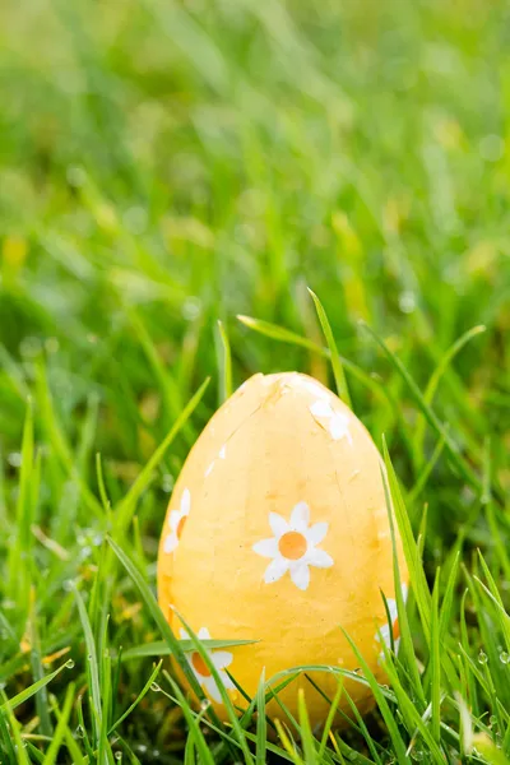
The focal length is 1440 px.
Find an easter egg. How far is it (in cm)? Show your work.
Position in the image: (283, 546)
Edge pixels: (273, 375), (291, 712)
Size in pixels = √((291 - 273)² + (712 - 375)²) = 337 px
Real size ≈ 5.9 cm
Distance from the camera = focal length · real size / size in pixels = 1440 · 5.9 / 337 = 25.2 cm
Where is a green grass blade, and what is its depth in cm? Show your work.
Position in the image: (333, 352)
Edge pixels: (309, 288), (349, 408)
Size in pixels = √((349 - 309)² + (408 - 288)²) = 126 px
Real size ≈ 2.4 cm
Distance from the camera = focal length · real size / size in pixels = 1440 · 2.4 / 126 = 27.4 cm
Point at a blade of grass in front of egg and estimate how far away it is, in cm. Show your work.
Position in the image: (397, 576)
Edge pixels: (384, 441), (422, 701)
Size in pixels = √((422 - 384)² + (701 - 441)²) = 263 px
Real size ≈ 4.4 cm
Distance from the camera = focal length · real size / size in pixels = 1440 · 4.4 / 263 = 24.1 cm
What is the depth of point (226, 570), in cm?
24.9
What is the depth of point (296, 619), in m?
0.25
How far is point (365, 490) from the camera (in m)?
0.25
